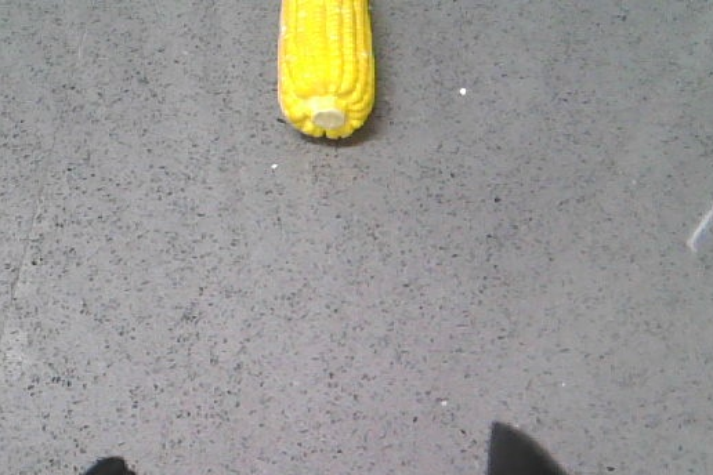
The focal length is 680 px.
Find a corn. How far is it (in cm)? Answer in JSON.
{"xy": [325, 44], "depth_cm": 35.0}
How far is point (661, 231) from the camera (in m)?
0.343
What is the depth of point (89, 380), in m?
0.300
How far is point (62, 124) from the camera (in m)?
0.378
